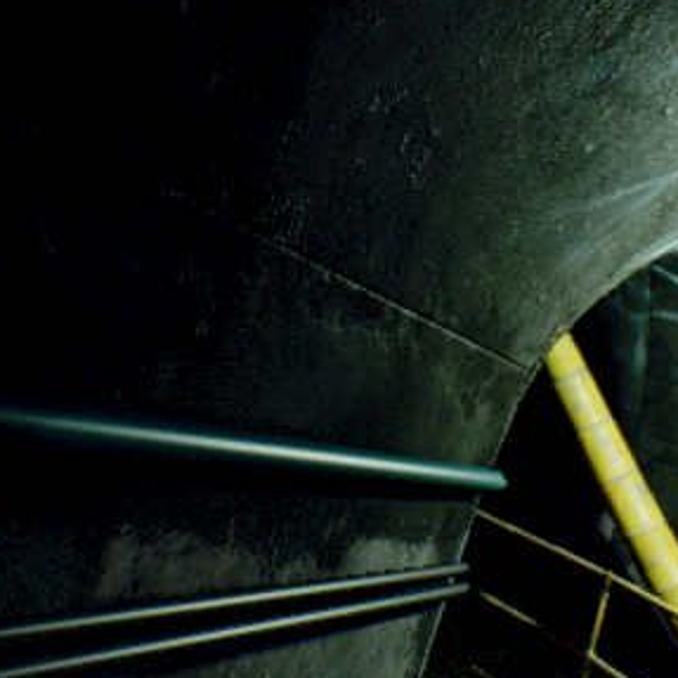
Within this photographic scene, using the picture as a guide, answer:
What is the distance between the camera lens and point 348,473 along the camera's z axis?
2.86m

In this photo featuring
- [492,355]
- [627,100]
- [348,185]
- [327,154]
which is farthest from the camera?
[492,355]

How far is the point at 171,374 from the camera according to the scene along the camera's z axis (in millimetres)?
2135

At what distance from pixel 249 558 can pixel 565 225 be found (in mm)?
1943

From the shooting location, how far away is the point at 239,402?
95.5 inches

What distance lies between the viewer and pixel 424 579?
3.88 meters

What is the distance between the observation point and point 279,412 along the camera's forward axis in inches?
103

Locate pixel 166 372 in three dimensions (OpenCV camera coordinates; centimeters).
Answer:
(-48, 8, 212)

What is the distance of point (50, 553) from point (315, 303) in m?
1.05

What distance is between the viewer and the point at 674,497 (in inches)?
323

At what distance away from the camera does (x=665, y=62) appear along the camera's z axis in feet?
8.62

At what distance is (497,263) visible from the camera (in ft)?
10.8

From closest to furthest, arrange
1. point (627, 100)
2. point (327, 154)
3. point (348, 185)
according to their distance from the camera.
point (327, 154)
point (348, 185)
point (627, 100)

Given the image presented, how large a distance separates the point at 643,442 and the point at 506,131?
6.56 m

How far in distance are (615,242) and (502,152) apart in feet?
4.67

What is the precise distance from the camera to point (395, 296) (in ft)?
9.43

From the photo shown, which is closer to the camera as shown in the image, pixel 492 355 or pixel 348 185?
pixel 348 185

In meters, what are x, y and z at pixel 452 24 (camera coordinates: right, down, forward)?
(0.33, -0.90, 2.04)

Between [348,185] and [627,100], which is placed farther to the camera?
[627,100]

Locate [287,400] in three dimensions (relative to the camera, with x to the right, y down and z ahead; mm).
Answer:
(-178, 186, 2621)

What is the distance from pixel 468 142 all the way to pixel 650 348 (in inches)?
244

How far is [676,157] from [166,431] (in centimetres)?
257
